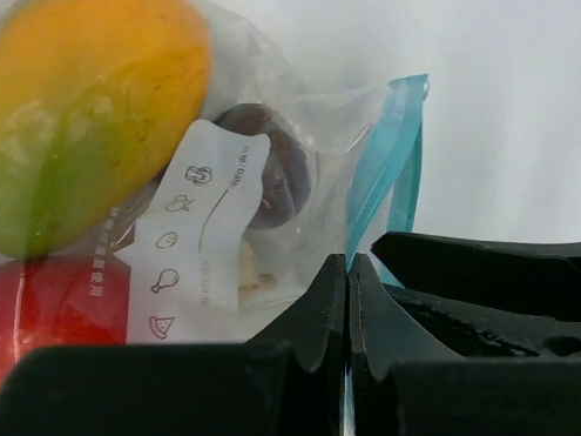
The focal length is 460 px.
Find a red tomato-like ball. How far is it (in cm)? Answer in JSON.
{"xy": [25, 306], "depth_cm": 15.2}
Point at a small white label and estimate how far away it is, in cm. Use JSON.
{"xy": [181, 256], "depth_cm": 15.9}
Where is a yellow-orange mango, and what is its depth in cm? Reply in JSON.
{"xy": [85, 84], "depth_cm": 14.9}
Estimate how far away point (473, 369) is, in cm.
3.3
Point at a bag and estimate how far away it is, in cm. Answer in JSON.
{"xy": [220, 183], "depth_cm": 16.8}
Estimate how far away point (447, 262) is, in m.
0.182
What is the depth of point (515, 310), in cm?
17.4
